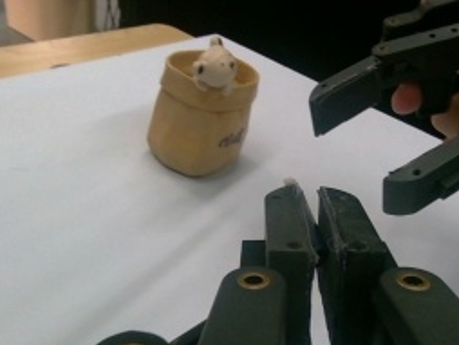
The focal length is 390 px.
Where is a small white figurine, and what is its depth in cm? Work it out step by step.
Location: (214, 67)
Edges: (211, 87), (219, 39)
Apparent span = √((219 − 211)² + (87 − 39)²) = 49 px
Physical span ≈ 3.2 cm
Depth = focal length × physical span / apparent span = 390 × 3.2 / 49 = 25.5 cm
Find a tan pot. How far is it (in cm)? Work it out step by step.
Location: (197, 123)
Edges: (155, 103), (246, 126)
Apparent span = √((246 − 155)² + (126 − 103)²) = 94 px
Physical span ≈ 7.1 cm
Depth = focal length × physical span / apparent span = 390 × 7.1 / 94 = 29.5 cm
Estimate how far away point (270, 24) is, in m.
1.033
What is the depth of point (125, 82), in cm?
40.6
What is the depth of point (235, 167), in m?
0.344
